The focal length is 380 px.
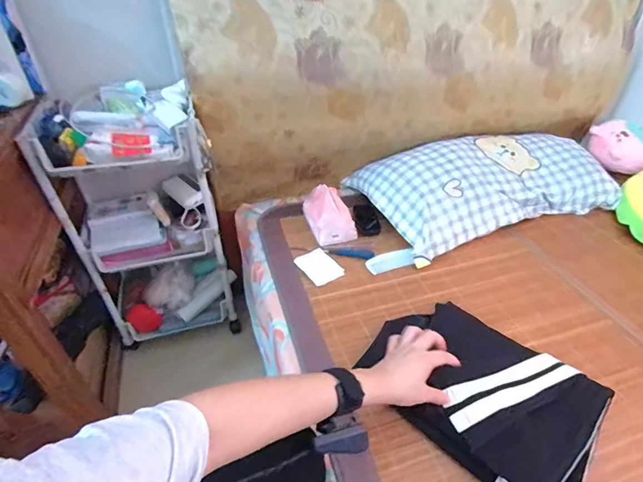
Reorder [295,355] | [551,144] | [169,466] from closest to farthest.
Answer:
[169,466], [295,355], [551,144]

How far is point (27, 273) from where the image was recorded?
0.59 meters

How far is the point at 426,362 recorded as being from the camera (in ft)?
1.66

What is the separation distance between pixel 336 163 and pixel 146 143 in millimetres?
461

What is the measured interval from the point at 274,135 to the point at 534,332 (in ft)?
2.17

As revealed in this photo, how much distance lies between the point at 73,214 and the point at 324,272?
0.59 metres

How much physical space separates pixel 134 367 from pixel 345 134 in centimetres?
80.1

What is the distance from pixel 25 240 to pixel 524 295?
89.0cm

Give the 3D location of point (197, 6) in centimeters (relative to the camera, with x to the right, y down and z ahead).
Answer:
(-23.3, -44.1, 71.4)

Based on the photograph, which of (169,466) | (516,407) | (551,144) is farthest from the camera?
(551,144)

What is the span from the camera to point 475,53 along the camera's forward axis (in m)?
0.90

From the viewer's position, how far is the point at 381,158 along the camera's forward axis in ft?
3.26

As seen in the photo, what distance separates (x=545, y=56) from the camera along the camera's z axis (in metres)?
0.95

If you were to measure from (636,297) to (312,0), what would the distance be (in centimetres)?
88.2

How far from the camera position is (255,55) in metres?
0.77

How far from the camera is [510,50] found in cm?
91.6

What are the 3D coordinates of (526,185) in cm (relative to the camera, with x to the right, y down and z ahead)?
(49.8, -13.5, 92.2)

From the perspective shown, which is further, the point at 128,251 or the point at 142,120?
the point at 128,251

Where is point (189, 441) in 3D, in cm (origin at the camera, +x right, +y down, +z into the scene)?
(-10.5, 16.0, 30.3)

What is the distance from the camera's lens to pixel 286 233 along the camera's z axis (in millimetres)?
873

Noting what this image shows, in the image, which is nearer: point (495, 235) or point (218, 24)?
point (218, 24)

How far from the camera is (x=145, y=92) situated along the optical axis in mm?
787

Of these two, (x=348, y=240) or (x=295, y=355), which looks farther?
(x=348, y=240)
